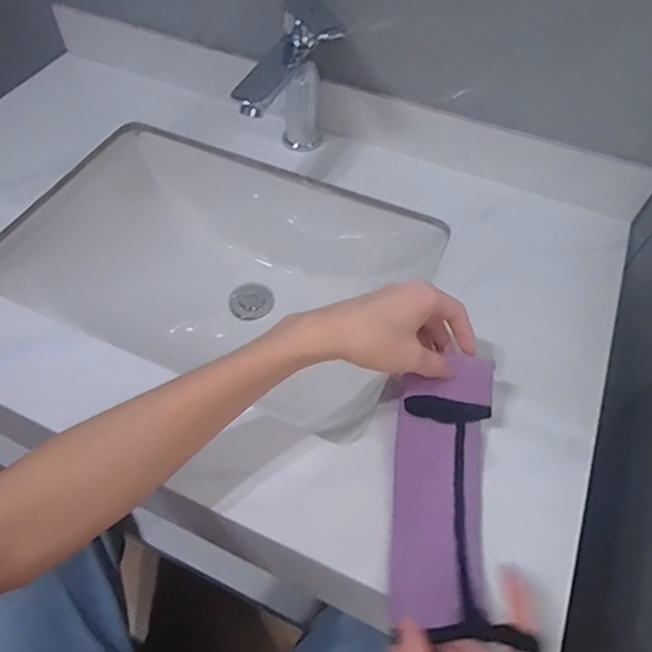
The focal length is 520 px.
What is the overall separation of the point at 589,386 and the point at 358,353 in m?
0.244

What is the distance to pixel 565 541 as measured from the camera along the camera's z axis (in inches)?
15.56

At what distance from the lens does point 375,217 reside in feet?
2.100

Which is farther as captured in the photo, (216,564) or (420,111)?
(216,564)

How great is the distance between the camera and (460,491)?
1.327 feet

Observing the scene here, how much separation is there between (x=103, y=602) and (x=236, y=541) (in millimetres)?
226

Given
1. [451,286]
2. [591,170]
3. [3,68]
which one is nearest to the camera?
[451,286]

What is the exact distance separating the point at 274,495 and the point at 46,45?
698 millimetres

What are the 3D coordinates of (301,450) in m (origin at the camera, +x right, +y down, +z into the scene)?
(-0.022, 0.106, 0.428)

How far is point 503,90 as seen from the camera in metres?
0.662

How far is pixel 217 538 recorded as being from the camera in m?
0.520

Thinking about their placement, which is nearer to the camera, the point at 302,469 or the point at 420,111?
the point at 302,469

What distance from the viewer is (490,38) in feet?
2.069

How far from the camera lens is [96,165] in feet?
2.127

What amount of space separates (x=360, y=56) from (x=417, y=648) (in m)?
0.585

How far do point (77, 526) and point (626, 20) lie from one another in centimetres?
73.6

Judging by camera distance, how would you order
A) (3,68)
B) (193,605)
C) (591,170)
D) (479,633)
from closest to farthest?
(479,633) → (591,170) → (3,68) → (193,605)

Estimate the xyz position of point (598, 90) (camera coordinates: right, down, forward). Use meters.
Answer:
(0.323, -0.279, 0.648)

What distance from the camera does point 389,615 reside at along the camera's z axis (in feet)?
1.140

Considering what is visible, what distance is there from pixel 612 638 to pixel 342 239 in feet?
1.924

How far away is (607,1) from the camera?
1.987 feet

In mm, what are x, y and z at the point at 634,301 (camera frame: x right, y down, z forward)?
(417, -31, 726)

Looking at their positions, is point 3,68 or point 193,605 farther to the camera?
point 193,605
